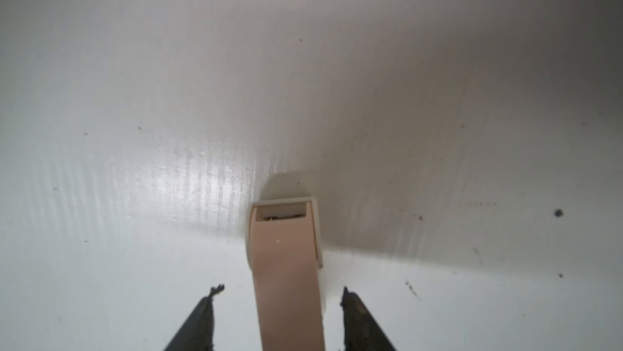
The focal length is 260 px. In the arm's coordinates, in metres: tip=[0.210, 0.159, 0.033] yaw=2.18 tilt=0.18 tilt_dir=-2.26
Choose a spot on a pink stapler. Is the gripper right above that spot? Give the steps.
Pink stapler: pixel (284, 258)
Going straight down, the gripper lands at: (275, 312)
Error right in the picture ≈ 0.002 m
Error up in the picture ≈ 0.023 m
Picture right, in the arm's axes = (cos(yaw), sin(yaw)) = (cos(2.18), sin(2.18)) = (-0.572, 0.820)
Picture up, in the arm's axes = (-sin(yaw), cos(yaw)) = (-0.820, -0.572)
Move = error right * picture right + error up * picture up = 0.002 * (-0.572, 0.820) + 0.023 * (-0.820, -0.572) = (-0.020, -0.012) m
Goal = tip + move = (0.210, 0.159) + (-0.020, -0.012) = (0.190, 0.147) m
Length of the move = sqrt((-0.020)^2 + (-0.012)^2) = 0.023 m
Lined up (within 0.02 m)? 0.023 >= 0.02, so no
